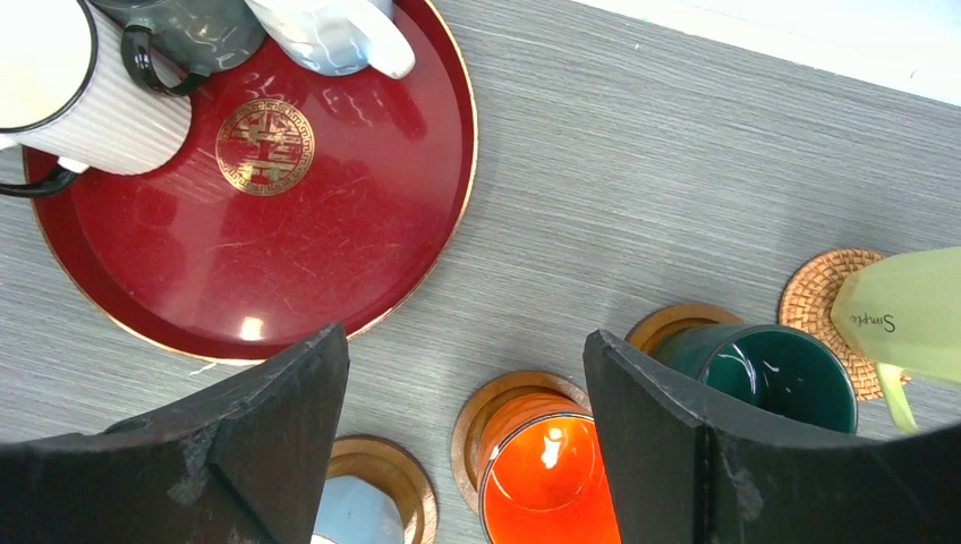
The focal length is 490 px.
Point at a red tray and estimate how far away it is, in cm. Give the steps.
Location: (278, 237)
Opposite edges: (114, 320), (469, 83)
Size in pixels = √((469 - 114)² + (320 - 83)²) = 427 px
Actual size ≈ 28.5 cm
Depth = focal length · actual size / size in pixels = 490 · 28.5 / 427 = 32.7 cm
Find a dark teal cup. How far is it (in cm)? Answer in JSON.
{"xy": [765, 363], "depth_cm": 31.0}
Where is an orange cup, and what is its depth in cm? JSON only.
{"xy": [545, 492], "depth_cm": 32.4}
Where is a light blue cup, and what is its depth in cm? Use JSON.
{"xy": [358, 516], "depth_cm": 25.7}
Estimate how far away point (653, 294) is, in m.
0.35
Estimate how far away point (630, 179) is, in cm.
35.4
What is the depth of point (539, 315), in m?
0.35
